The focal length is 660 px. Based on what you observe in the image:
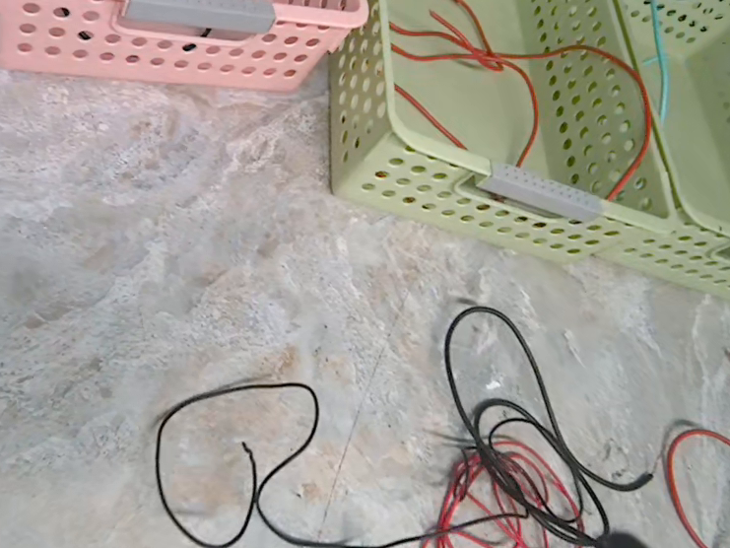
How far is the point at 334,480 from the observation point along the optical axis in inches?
13.98

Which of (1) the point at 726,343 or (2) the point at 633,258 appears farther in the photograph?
(1) the point at 726,343

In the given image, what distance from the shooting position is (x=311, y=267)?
39.4 centimetres

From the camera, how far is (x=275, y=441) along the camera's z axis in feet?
1.132

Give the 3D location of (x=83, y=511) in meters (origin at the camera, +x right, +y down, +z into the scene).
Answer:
(-0.124, 0.096, 0.286)

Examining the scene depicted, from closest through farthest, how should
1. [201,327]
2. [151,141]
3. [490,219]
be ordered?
[201,327] < [151,141] < [490,219]

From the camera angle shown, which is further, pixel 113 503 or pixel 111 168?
pixel 111 168

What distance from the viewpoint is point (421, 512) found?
375 mm

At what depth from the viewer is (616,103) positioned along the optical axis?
1.648 ft

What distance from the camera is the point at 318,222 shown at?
0.410 m

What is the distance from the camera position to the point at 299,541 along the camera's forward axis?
331 millimetres

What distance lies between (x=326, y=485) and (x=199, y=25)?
0.753 ft

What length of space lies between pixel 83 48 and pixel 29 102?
0.042 meters

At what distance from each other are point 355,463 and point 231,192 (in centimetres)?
15.5

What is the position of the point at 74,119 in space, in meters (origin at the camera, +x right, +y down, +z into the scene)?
(-0.164, -0.080, 0.346)

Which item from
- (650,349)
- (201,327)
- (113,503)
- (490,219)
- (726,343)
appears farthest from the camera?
(726,343)

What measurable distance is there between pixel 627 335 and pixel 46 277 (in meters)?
0.397

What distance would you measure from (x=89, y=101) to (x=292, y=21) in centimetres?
12.5

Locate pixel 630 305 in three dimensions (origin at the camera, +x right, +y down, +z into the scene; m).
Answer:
(0.189, 0.018, 0.533)

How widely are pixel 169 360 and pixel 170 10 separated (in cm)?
16.4

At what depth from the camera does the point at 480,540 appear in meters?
0.383

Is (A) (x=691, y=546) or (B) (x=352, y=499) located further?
(A) (x=691, y=546)

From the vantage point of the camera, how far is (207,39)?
1.151ft
